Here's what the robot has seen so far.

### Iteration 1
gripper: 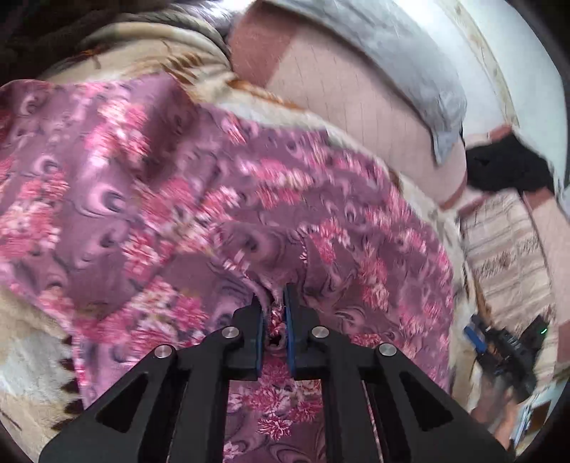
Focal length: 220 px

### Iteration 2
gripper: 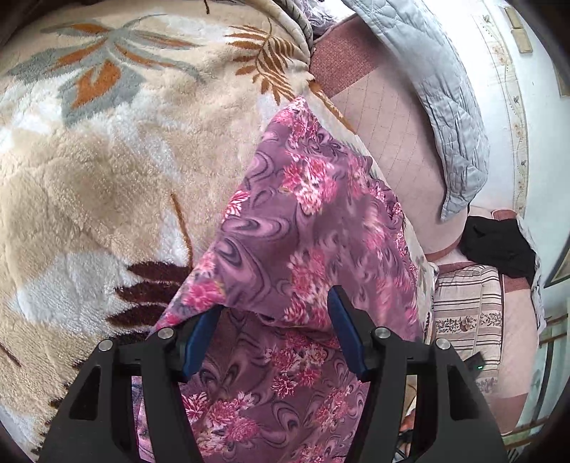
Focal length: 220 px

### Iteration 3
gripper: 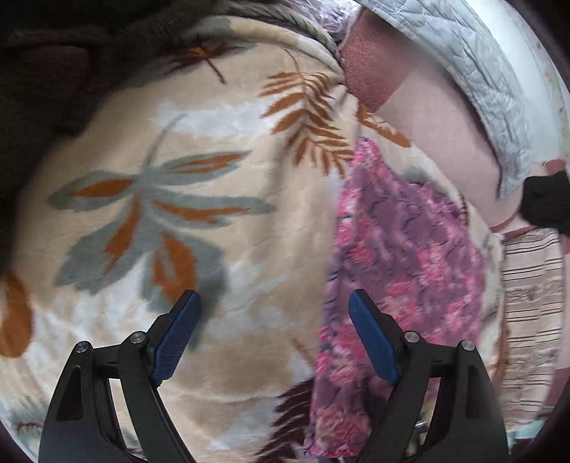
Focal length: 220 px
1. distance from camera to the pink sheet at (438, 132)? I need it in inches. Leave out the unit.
11.5
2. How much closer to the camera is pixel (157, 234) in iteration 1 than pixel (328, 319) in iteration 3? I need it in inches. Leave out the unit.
1.5
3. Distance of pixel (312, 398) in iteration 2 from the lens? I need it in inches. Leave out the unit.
5.6
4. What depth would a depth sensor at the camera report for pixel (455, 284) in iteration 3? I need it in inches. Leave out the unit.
8.9
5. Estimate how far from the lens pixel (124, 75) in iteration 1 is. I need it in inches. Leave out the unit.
5.4
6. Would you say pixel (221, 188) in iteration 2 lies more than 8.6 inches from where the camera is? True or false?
false
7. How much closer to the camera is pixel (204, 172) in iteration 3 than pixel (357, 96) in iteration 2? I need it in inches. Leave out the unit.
7.2
